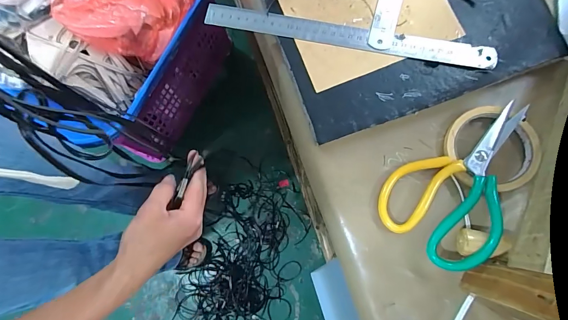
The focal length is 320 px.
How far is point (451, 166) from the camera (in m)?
0.321
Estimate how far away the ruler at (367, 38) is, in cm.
36.0
